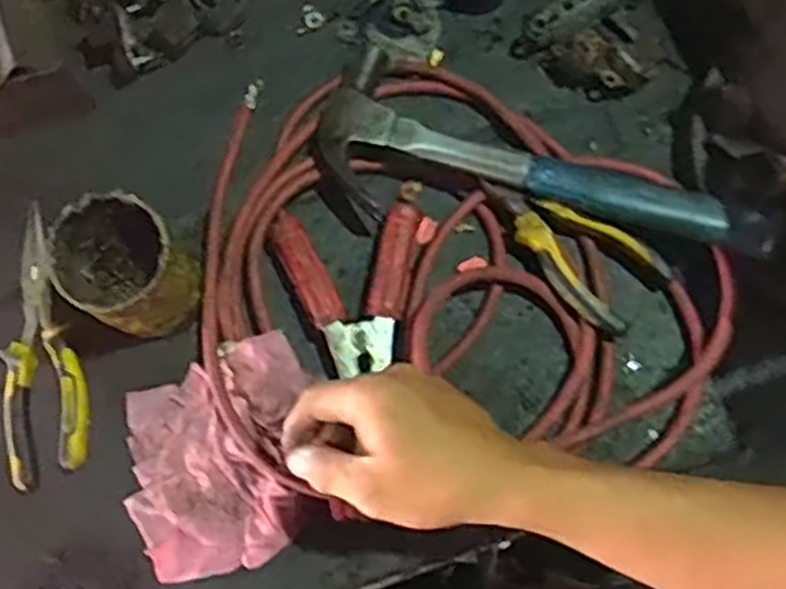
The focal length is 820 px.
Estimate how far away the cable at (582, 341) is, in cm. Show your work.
Opposite edges: (205, 287), (736, 287)
True size ≈ 39.0 cm
Size in the image = 736 - 205 = 531 px
Depth = focal length × true size / size in the image = 820 × 39.0 / 531 = 60.2 cm
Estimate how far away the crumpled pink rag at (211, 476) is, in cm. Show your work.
Opposite edges: (227, 342), (227, 574)
True size ≈ 16.3 cm
Size in the image = 574 - 342 = 232 px
Depth = focal length × true size / size in the image = 820 × 16.3 / 232 = 57.6 cm
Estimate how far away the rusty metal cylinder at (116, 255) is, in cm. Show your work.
Opposite edges: (51, 263), (201, 264)
True size ≈ 10.3 cm
Size in the image = √((201 - 51)² + (264 - 263)²) = 150 px
Depth = focal length × true size / size in the image = 820 × 10.3 / 150 = 56.3 cm
